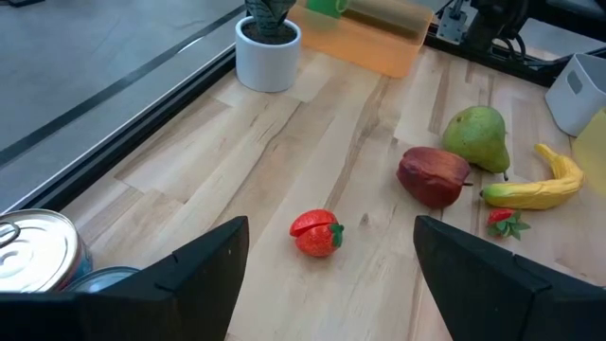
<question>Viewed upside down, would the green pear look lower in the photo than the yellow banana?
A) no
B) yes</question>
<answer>B)</answer>
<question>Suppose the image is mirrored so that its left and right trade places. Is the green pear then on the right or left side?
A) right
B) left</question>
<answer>B)</answer>
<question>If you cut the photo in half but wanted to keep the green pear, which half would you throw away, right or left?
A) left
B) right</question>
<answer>A)</answer>
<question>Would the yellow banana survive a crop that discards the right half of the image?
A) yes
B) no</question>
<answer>B)</answer>
